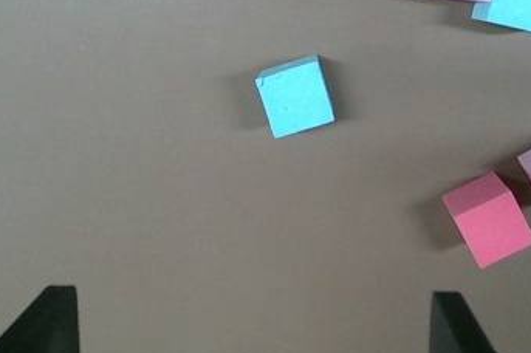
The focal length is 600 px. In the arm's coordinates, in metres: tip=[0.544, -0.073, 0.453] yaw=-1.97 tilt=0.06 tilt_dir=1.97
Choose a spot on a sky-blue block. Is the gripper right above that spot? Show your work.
Sky-blue block: pixel (293, 89)
Spot straight below the gripper: (300, 107)
Offset right in the picture: about -0.006 m
Offset up in the picture: about 0.017 m
Picture right, in the arm's axes = (cos(yaw), sin(yaw)) = (cos(-1.97), sin(-1.97)) = (-0.389, -0.921)
Picture up, in the arm's axes = (-sin(yaw), cos(yaw)) = (0.921, -0.389)
Move = offset right * picture right + offset up * picture up = -0.006 * (-0.389, -0.921) + 0.017 * (0.921, -0.389) = (0.018, -0.001) m
New position = tip + move = (0.544, -0.073) + (0.018, -0.001) = (0.562, -0.074) m
Distance to move = sqrt(0.018^2 + (-0.001)^2) = 0.018 m
Lined up (within 0.02 m)? 0.018 < 0.02, so yes
